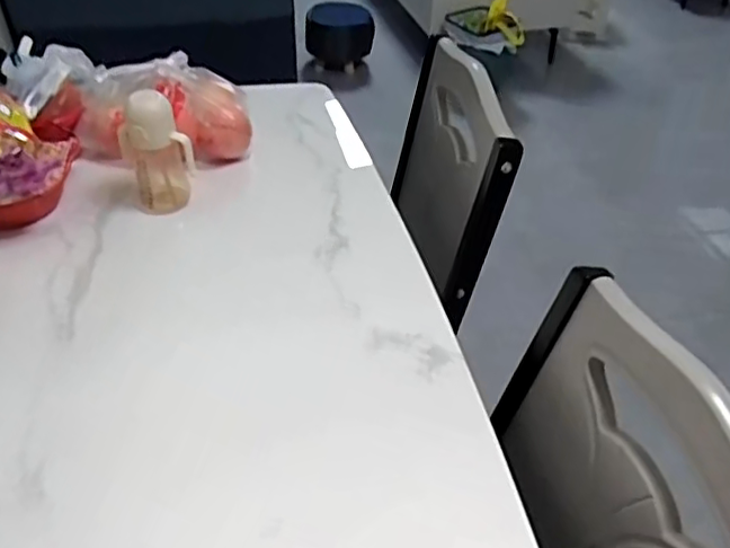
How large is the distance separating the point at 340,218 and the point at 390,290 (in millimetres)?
175

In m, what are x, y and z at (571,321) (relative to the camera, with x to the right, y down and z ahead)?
(0.214, 0.050, 0.707)

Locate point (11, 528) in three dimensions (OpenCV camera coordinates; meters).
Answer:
(-0.340, 0.245, 0.658)

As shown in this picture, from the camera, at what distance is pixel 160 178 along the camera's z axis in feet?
3.357

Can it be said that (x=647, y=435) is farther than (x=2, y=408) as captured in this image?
No

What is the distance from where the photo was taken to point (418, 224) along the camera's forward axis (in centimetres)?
114.2

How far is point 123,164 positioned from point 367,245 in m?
0.435

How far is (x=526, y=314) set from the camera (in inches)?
77.42

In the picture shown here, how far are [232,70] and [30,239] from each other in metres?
1.914

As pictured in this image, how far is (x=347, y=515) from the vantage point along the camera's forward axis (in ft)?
2.281

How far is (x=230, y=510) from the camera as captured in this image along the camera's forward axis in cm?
69.9

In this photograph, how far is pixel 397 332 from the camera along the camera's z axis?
2.789ft

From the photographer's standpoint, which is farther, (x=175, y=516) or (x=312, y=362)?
(x=312, y=362)

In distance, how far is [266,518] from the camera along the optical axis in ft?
2.282

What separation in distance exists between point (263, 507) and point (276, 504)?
14mm

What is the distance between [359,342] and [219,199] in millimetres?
379

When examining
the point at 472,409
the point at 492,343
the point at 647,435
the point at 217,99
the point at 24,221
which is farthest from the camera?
the point at 492,343

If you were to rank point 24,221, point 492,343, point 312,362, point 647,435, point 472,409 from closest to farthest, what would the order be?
point 647,435 < point 472,409 < point 312,362 < point 24,221 < point 492,343

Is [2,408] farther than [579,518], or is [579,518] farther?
[2,408]

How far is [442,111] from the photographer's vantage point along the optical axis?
1163 millimetres

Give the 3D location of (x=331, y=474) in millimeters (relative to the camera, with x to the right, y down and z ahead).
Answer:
(-36, 214, 731)

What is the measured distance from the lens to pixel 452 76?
114.1 centimetres

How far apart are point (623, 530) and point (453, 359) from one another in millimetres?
258
